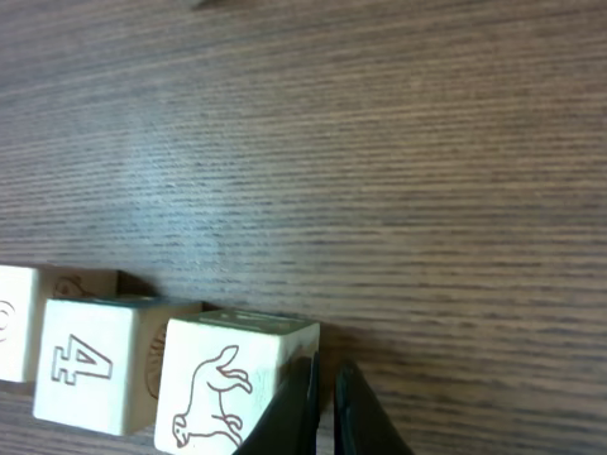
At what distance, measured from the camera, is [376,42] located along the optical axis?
0.396ft

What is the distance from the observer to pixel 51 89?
6.36 inches

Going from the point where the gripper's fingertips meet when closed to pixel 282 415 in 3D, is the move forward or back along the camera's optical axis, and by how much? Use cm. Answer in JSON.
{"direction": "back", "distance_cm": 2.9}

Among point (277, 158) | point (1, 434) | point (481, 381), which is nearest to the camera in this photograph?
point (481, 381)

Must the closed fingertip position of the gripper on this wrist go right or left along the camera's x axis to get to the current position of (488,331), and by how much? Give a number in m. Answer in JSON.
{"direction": "right", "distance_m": 0.042}

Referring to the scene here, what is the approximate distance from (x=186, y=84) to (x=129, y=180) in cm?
3.8

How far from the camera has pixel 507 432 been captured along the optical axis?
0.098 metres

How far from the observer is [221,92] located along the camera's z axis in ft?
0.447

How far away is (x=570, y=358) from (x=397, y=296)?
0.044m

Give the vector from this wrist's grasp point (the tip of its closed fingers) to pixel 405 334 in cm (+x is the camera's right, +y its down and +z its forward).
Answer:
(2.2, -0.6, 1.4)

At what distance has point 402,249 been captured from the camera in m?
0.111

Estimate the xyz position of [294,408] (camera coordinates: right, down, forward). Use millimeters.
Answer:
(-1, 30, 68)

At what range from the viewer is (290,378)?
0.263 ft

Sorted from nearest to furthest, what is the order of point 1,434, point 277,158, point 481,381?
point 481,381
point 277,158
point 1,434

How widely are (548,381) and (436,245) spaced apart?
0.138 ft

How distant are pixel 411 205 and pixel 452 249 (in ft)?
0.053

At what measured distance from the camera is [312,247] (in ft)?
0.392

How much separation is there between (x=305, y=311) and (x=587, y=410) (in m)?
0.074

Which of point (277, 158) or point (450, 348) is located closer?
point (450, 348)

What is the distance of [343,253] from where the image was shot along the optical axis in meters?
0.117

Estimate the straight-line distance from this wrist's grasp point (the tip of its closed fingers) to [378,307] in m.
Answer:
0.026

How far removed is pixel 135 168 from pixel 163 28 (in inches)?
2.01

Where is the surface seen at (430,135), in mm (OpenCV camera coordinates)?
(35, -26, 112)

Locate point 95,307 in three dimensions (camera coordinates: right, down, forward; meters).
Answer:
(-0.051, 0.020, 0.104)

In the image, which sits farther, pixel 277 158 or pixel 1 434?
pixel 1 434

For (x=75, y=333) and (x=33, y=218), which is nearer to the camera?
(x=75, y=333)

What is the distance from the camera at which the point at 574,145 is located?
100 mm
